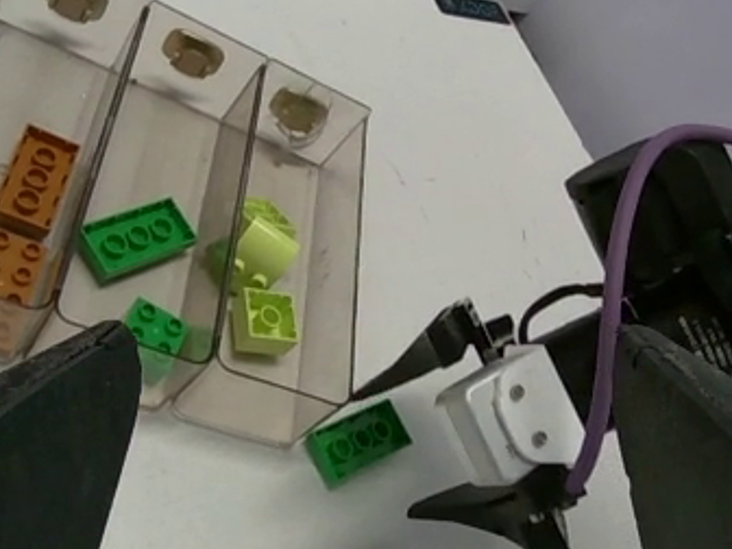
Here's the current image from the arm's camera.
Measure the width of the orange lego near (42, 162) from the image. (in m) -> 0.03 meters
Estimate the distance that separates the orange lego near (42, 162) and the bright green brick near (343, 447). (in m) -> 0.23 meters
